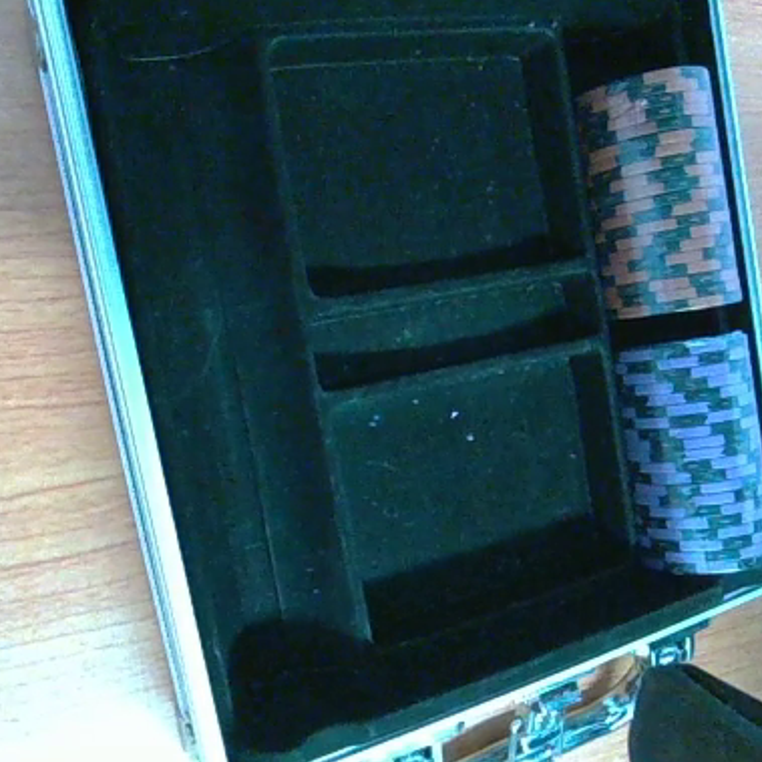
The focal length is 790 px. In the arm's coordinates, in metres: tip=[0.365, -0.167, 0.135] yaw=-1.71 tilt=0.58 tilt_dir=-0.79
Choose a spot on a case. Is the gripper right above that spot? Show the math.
Case: pixel (356, 334)
Going straight down, the gripper lands at: (101, 565)
Error right in the image ≈ 0.070 m
Error up in the image ≈ 0.064 m
Image right, in the arm's axes = (cos(yaw), sin(yaw)) = (cos(-1.71), sin(-1.71)) = (-0.139, -0.990)
Image up, in the arm's axes = (-sin(yaw), cos(yaw)) = (0.990, -0.139)
Move = error right × image right + error up × image up = 0.070 × (-0.139, -0.990) + 0.064 × (0.990, -0.139) = (0.054, -0.078) m
Goal = tip + move = (0.365, -0.167) + (0.054, -0.078) = (0.419, -0.245) m
Distance to move = √(0.054² + (-0.078)²) = 0.095 m
Lined up (within 0.02 m)? 0.095 ≥ 0.02, so no
